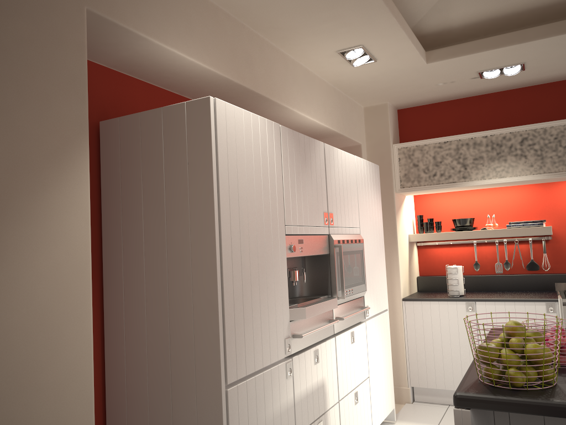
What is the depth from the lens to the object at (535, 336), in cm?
189.6
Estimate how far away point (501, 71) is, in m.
4.186
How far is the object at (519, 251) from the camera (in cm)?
511.3
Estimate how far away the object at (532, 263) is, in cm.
506.3
